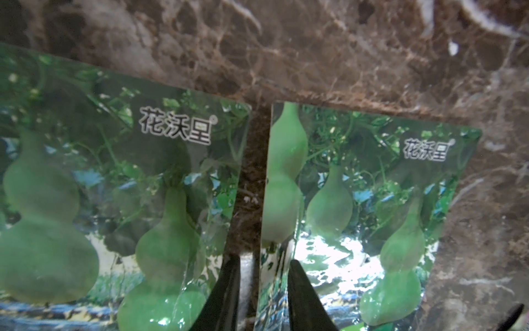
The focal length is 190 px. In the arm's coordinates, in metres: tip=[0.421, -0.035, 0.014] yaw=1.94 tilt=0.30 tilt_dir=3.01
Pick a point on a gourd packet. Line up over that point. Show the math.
Gourd packet: pixel (362, 174)
Where the gripper would land: (262, 269)
Error right in the picture: about 0.051 m
Error up in the picture: about 0.046 m
Picture right, in the arm's axes = (cos(yaw), sin(yaw)) = (cos(1.94), sin(1.94)) = (-0.361, 0.933)
Picture up, in the arm's axes = (-sin(yaw), cos(yaw)) = (-0.933, -0.361)
Move = error right * picture right + error up * picture up = 0.051 * (-0.361, 0.933) + 0.046 * (-0.933, -0.361) = (-0.061, 0.031) m
New position = tip + move = (0.421, -0.035) + (-0.061, 0.031) = (0.360, -0.004) m
Distance to move = sqrt((-0.061)^2 + 0.031^2) = 0.068 m
Lined up already (within 0.02 m)? 0.068 >= 0.02, so no
